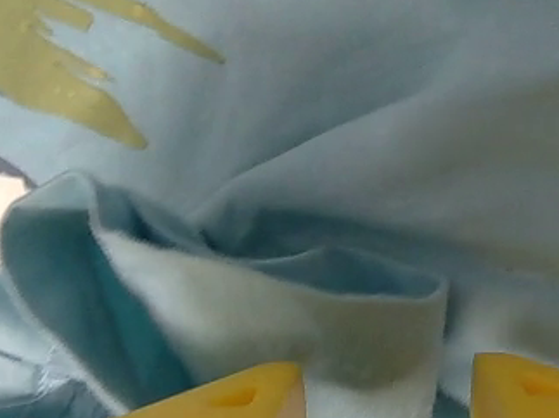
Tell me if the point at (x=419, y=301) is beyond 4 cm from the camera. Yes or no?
Yes.

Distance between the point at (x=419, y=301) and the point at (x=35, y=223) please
6 cm.

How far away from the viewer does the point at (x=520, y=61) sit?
9 cm.

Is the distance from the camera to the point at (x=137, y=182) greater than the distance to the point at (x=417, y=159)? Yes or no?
Yes.

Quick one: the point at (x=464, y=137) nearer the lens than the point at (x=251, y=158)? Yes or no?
Yes.

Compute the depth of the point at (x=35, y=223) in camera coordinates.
11 cm.

